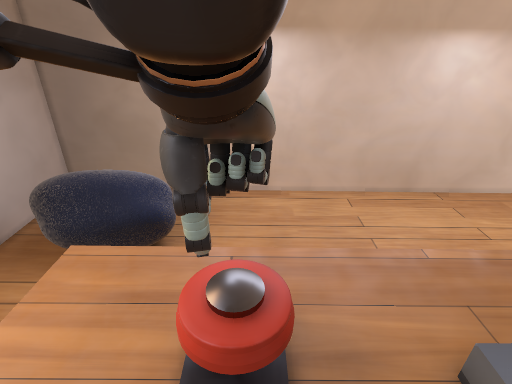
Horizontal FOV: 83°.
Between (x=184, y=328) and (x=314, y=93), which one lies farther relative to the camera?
(x=314, y=93)

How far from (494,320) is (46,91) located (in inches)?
100.57

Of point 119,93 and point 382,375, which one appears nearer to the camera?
point 382,375

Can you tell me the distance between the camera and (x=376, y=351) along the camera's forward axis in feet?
1.101

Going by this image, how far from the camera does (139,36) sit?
0.102 m

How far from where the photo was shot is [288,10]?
70.46 inches

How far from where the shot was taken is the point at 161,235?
1608 mm

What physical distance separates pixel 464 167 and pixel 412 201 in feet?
1.685

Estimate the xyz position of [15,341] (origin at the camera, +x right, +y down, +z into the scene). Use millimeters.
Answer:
(-284, 177, 340)

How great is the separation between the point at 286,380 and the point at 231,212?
1756 millimetres

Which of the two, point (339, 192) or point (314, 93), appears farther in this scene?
point (339, 192)

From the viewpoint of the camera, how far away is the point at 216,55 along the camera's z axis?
10.6cm

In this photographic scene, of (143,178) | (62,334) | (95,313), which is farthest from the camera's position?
(143,178)

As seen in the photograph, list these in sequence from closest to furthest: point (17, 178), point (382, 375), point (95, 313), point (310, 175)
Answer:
point (382, 375)
point (95, 313)
point (17, 178)
point (310, 175)

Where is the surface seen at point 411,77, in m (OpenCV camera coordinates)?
(1.063, -0.783, 1.969)

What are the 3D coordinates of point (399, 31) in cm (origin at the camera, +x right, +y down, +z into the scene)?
(91.9, -102.8, 184.3)

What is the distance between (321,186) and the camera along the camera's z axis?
2343mm

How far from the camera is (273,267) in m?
0.460

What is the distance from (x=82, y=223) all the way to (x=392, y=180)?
7.120 ft

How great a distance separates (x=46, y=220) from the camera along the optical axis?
1448 millimetres

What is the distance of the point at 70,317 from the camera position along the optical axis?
0.371 m

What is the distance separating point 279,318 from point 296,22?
1.967 meters

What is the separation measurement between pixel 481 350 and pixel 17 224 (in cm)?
228.2
